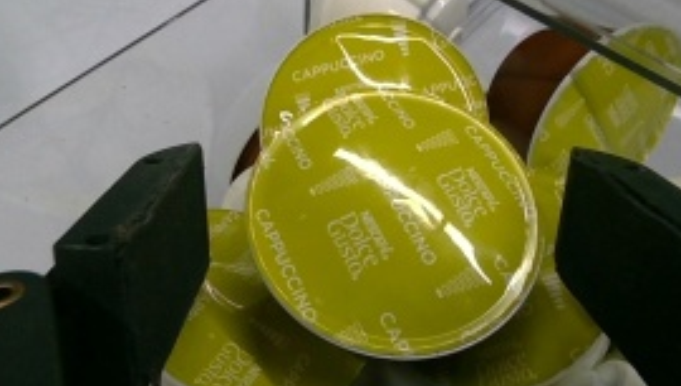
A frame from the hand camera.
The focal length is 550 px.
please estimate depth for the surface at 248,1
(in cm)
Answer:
13.1 centimeters from the camera.
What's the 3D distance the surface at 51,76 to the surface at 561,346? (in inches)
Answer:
I'd say 9.1 inches.
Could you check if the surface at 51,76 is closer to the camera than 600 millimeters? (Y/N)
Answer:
Y.
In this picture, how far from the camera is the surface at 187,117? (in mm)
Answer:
About 139 millimeters.
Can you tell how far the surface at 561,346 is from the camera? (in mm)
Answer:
100 millimeters.
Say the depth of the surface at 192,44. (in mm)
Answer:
Maybe 125 millimeters.
